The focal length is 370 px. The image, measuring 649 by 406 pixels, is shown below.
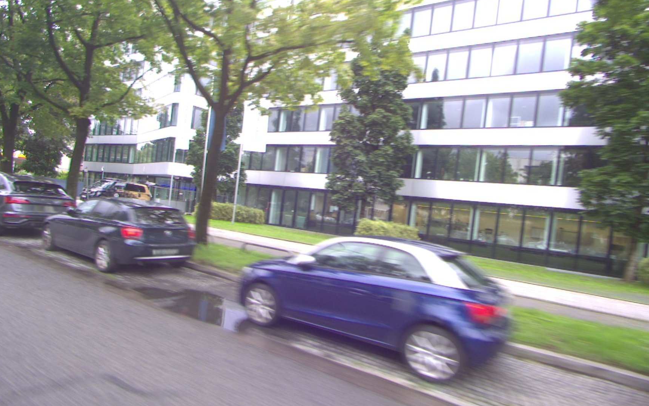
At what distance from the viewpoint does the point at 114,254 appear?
710 centimetres

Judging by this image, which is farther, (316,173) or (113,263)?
(316,173)

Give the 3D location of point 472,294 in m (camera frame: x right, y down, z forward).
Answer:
(1.55, 0.92, 3.86)

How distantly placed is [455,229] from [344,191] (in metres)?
9.51

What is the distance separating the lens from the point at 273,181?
3222 cm

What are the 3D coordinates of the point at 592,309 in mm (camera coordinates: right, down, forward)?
(5704, 2167, 7747)

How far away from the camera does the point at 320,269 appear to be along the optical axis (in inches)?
189

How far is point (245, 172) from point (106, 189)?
992 centimetres

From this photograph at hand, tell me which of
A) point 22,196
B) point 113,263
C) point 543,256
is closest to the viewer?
point 113,263

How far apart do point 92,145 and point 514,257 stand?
165ft

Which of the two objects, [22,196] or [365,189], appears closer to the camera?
[22,196]

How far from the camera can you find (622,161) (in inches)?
623

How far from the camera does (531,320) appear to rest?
6.35 metres

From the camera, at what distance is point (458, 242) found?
23673 millimetres

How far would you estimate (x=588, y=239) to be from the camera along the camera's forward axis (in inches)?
789

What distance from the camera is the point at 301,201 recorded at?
116 feet

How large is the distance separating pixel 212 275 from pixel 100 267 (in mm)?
2127

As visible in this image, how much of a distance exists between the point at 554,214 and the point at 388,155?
1011 centimetres

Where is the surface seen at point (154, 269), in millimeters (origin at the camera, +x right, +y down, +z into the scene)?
(-3692, 1399, 8118)

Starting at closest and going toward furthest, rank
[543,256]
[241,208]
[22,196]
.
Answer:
[22,196] → [543,256] → [241,208]

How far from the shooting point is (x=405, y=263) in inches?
199

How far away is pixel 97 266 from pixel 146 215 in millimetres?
1817

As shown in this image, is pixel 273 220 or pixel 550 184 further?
pixel 273 220
